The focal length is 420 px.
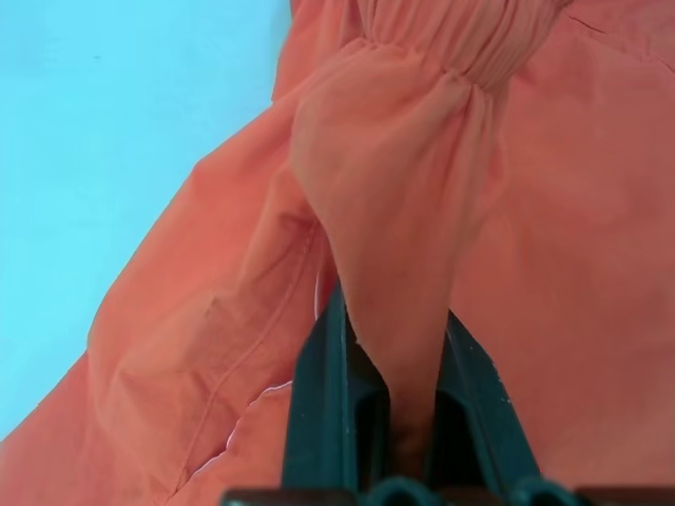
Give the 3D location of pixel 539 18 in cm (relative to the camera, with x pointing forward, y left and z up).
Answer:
(6.9, -3.4, 3.9)

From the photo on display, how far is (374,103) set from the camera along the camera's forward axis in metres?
0.068

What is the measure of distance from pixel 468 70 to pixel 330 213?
35 mm

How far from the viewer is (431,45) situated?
69 mm

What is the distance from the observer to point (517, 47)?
0.231 feet

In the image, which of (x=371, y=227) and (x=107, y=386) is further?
(x=107, y=386)

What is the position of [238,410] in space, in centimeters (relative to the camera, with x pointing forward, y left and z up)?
(9.2, 2.2, -3.6)

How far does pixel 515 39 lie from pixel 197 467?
4.20 inches

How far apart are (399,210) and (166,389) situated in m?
0.066

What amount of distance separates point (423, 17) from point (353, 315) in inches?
1.94

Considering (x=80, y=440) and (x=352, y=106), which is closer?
(x=352, y=106)

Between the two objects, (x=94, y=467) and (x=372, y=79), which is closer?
(x=372, y=79)

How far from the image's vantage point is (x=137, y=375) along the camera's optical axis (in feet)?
0.305

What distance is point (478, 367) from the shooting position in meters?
0.065

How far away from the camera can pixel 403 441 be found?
64 mm

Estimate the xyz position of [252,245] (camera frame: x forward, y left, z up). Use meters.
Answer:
(0.092, 0.019, 0.001)

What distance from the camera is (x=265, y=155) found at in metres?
0.102

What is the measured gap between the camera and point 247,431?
9.2cm

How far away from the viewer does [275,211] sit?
0.283ft

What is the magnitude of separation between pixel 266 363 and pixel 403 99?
0.062 meters

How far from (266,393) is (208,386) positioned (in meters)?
0.013
